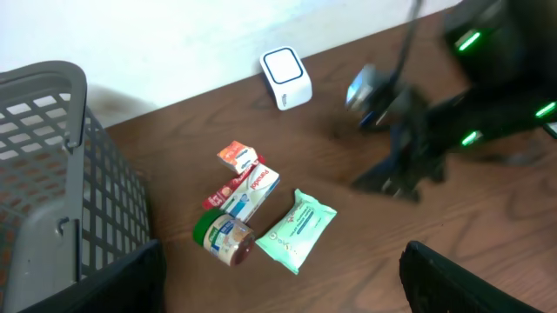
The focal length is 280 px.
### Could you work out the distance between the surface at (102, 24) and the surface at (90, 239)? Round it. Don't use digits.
Forty-three centimetres

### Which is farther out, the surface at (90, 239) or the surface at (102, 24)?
The surface at (102, 24)

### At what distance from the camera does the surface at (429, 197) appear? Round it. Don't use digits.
Fifty-two centimetres

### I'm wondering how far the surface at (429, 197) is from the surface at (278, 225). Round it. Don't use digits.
Twenty-nine centimetres

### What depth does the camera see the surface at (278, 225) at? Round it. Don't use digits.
Forty-nine centimetres

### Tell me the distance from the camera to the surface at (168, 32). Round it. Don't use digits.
Fifty-eight centimetres

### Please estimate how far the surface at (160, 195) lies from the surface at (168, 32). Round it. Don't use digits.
Thirty-three centimetres

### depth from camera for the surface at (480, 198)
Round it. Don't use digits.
Fifty-one centimetres

